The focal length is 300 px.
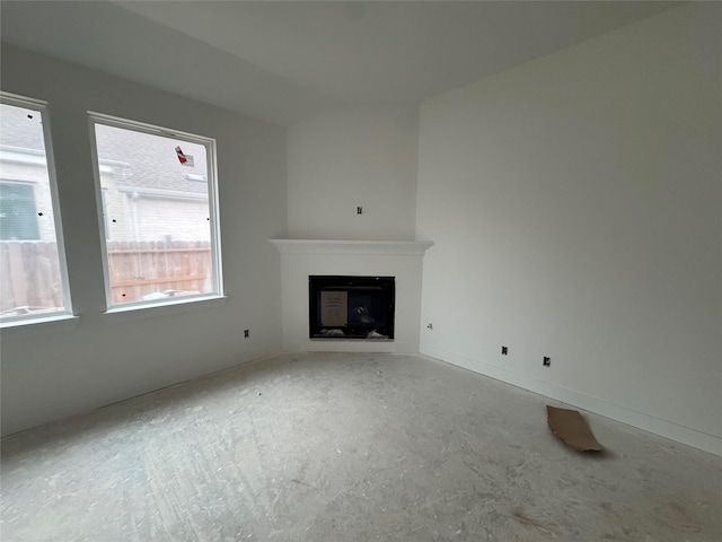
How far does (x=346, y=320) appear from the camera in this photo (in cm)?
354

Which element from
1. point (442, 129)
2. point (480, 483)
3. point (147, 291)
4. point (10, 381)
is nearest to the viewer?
point (480, 483)

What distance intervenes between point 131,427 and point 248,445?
90 centimetres

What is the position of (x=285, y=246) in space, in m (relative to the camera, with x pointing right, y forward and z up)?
(-0.84, 3.37, 0.27)

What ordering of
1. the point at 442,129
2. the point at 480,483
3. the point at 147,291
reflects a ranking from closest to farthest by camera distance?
the point at 480,483 → the point at 147,291 → the point at 442,129

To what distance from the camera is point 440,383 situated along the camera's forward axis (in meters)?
2.78

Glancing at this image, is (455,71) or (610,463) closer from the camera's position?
(610,463)

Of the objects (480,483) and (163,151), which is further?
(163,151)

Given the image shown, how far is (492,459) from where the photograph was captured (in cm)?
183

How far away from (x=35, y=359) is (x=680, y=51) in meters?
4.66

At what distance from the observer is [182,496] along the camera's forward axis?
5.06ft

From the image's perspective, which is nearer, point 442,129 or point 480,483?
point 480,483

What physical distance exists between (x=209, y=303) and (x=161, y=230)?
761 millimetres

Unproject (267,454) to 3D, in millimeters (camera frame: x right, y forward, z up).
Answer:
(-573, 1844, -1128)

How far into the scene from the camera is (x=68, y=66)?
6.75 ft

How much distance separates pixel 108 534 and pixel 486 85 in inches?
155

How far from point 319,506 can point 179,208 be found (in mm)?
2592

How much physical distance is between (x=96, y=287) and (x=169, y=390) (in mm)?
1032

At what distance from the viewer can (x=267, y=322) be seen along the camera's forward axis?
11.1ft

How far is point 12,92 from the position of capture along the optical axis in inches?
74.4

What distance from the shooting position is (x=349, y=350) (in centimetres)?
350

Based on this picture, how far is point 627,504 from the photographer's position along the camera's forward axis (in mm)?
1531

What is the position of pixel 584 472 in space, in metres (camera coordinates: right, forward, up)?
(1.30, 1.74, -1.17)
